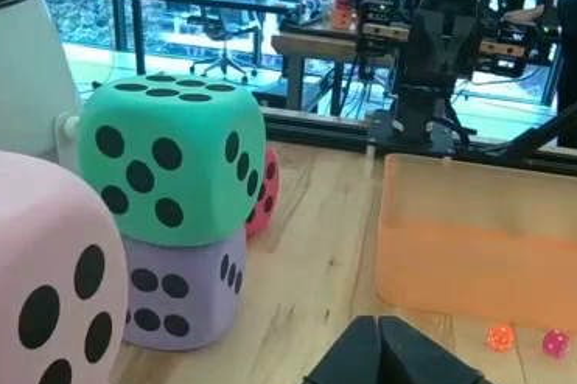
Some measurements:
For the shortest reach from an image edge to the small dice seen at <556, 338>, should the arm enter from the left or right edge? right
Which side edge of the image is the teal cube seen at <171, 140> not nearer to than the small dice seen at <556, 338>, right or left? right
To get the small dice seen at <556, 338> sharp after focusing on the teal cube seen at <171, 140>, would the focus have to move farther out? yes
